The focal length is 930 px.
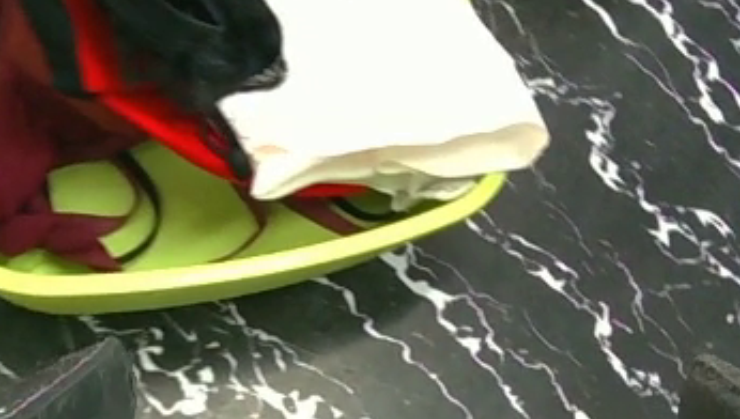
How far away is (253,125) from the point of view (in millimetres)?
406

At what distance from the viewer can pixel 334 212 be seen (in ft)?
1.564

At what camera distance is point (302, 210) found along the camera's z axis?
1.556 ft

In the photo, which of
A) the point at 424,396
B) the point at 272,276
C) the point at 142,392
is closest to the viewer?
the point at 272,276

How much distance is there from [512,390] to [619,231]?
12.8 centimetres

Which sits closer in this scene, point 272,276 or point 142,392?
point 272,276

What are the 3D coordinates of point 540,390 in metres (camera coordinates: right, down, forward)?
(0.089, 0.094, 0.475)

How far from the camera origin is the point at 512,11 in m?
0.602

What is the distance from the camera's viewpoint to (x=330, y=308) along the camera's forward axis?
18.35 inches

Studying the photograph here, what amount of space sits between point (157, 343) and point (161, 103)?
0.368ft

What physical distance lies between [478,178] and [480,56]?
58mm

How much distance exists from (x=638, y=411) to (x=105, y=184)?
298mm

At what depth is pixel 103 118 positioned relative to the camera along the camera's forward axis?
1.446ft

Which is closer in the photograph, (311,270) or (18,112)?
(311,270)

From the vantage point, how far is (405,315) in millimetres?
475

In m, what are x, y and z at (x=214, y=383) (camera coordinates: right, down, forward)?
(-0.072, 0.082, 0.432)

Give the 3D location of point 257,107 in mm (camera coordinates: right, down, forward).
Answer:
(-49, -45, 416)

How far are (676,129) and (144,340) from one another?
14.21 inches

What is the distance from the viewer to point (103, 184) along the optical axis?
1.506 ft

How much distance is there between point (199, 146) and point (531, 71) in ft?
0.831

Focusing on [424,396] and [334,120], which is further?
[424,396]

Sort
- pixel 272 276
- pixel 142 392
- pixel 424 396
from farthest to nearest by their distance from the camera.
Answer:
pixel 424 396
pixel 142 392
pixel 272 276

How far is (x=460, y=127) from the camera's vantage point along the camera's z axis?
1.335 feet
